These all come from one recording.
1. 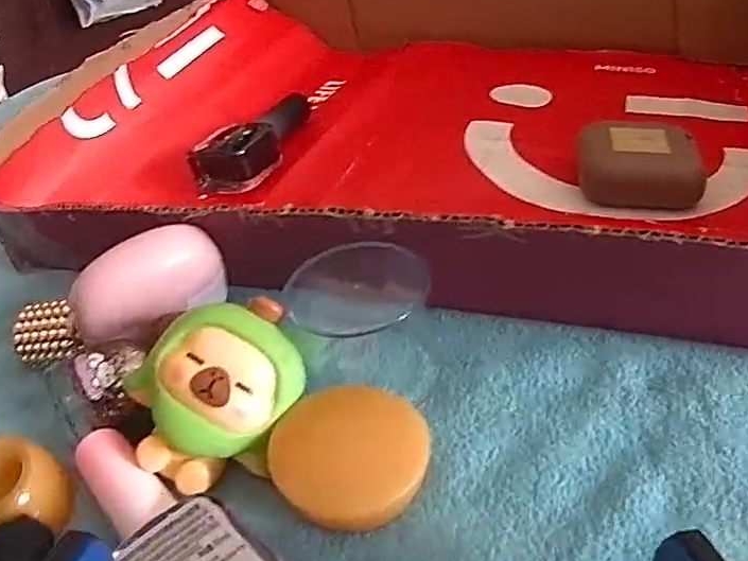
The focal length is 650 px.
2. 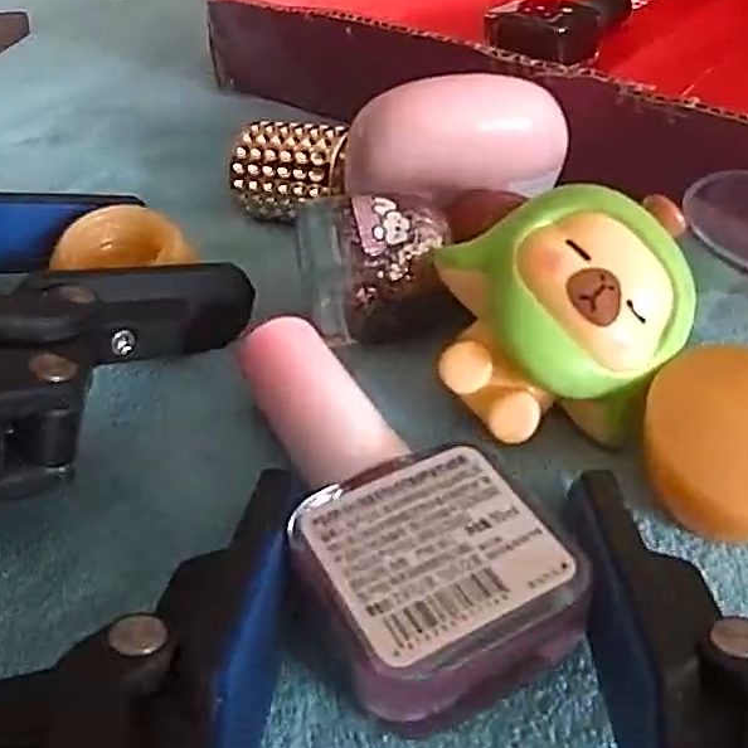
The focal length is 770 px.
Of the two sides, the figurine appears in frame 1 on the left.
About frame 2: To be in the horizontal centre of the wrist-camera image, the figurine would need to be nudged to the left.
